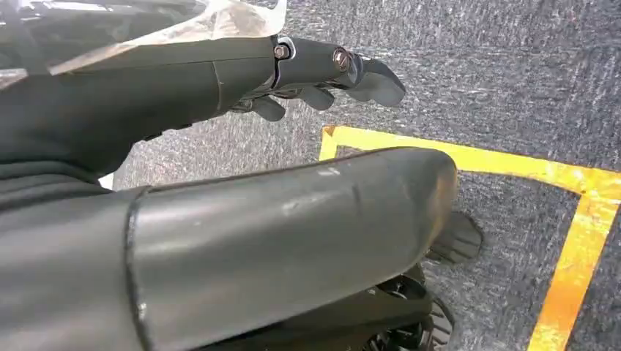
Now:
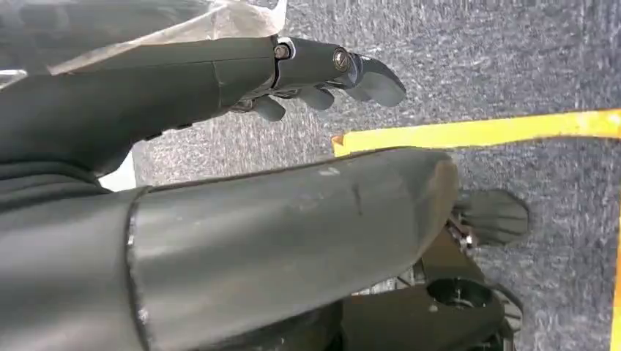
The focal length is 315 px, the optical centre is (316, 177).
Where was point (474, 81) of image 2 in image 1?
[467, 108]
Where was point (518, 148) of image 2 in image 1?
[489, 179]
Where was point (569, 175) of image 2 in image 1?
[526, 215]
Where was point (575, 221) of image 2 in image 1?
[520, 257]
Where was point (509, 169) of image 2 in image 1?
[476, 197]
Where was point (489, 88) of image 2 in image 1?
[479, 117]
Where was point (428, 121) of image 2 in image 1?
[416, 134]
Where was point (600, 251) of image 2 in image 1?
[534, 288]
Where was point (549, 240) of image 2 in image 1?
[493, 269]
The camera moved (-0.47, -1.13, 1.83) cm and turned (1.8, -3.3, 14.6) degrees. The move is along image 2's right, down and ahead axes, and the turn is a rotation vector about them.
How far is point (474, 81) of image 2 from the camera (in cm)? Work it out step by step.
Match in image 1: (467, 108)
Lens distortion: small
Corrected for the turn = (467, 108) rotated by (-1.8, 3.3, -14.6) degrees = (467, 78)
Disparity in x = 467 - 474 = -7 px, too small to triangulate
Depth ~ 53.6 cm
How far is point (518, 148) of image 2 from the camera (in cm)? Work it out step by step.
Match in image 1: (489, 179)
Lens distortion: small
Corrected for the turn = (489, 179) rotated by (-1.8, 3.3, -14.6) degrees = (509, 142)
Disparity in x = 509 - 518 = -9 px, too small to triangulate
Depth ~ 51.2 cm
